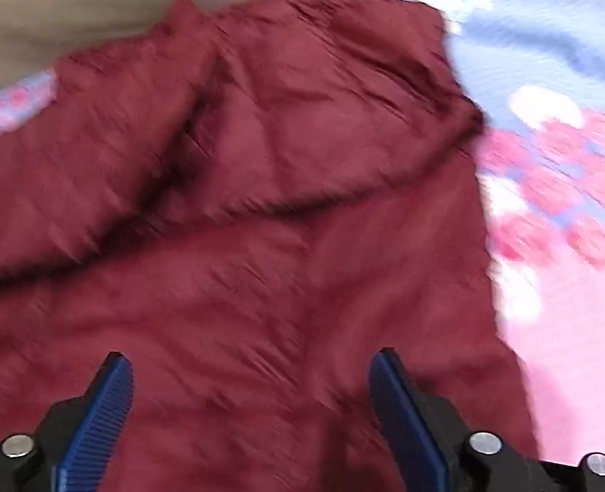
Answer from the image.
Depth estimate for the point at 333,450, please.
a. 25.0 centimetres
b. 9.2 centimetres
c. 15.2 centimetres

c

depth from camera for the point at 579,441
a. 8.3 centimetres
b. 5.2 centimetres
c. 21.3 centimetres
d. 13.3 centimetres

d

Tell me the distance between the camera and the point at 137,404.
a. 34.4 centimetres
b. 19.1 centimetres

b

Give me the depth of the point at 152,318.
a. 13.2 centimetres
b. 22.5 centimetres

b

